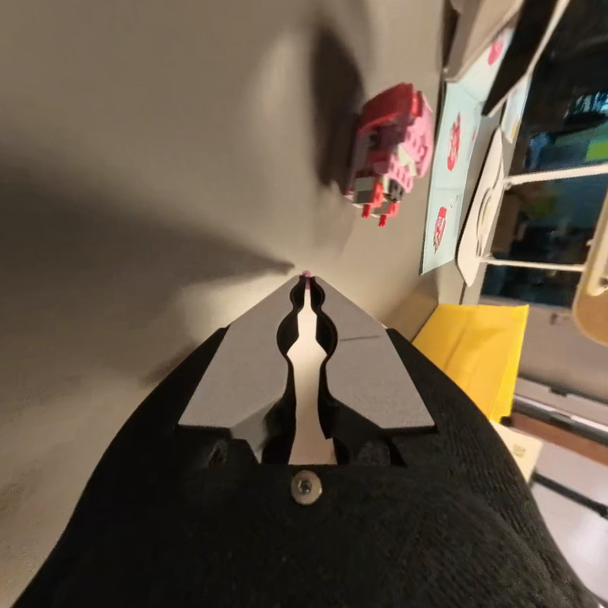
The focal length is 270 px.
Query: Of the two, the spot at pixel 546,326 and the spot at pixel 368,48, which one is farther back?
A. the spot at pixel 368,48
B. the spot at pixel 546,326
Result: B. the spot at pixel 546,326
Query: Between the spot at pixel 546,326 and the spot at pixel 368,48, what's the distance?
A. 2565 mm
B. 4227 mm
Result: B. 4227 mm
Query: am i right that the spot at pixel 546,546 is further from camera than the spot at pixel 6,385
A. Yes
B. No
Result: B. No
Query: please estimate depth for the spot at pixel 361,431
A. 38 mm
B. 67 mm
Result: B. 67 mm
